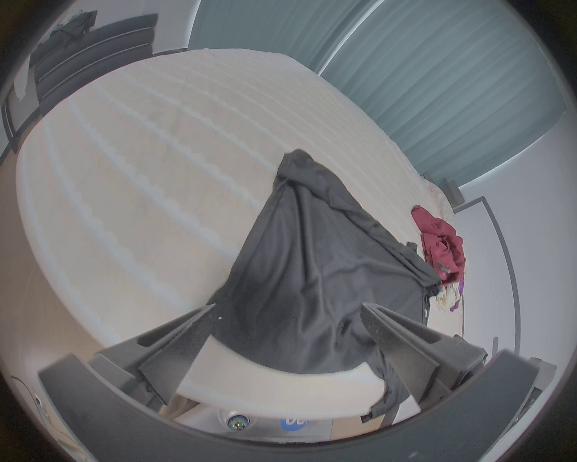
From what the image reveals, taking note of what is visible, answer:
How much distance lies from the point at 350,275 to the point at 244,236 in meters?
0.172

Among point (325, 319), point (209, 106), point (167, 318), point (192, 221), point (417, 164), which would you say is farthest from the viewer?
point (417, 164)

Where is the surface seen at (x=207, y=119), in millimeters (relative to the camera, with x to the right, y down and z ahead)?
(-141, -196, 220)

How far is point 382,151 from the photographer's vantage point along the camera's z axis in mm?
618

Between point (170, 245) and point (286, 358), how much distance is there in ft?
0.576

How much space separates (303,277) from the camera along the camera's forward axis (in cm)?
19.3

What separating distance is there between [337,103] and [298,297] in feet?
2.775

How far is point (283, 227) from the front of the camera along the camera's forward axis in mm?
208

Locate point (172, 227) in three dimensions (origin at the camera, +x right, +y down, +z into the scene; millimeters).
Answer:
(-126, -3, 147)

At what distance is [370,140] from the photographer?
58.9 centimetres

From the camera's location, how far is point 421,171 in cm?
124.7

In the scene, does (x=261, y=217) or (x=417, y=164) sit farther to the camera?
(x=417, y=164)

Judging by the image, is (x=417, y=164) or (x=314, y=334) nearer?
(x=314, y=334)

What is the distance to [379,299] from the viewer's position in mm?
246

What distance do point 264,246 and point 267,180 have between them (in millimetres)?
106

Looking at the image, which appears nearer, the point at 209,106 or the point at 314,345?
the point at 314,345

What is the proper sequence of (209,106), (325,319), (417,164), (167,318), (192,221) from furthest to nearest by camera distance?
(417,164) → (209,106) → (325,319) → (192,221) → (167,318)

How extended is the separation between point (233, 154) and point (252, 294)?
20.2 cm

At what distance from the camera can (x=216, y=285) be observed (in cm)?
14.9

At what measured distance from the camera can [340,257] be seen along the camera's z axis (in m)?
0.231

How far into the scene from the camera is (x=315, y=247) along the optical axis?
215mm

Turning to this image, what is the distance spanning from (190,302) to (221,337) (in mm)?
46

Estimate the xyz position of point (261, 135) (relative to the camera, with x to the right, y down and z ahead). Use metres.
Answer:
(-0.050, -0.180, 0.265)
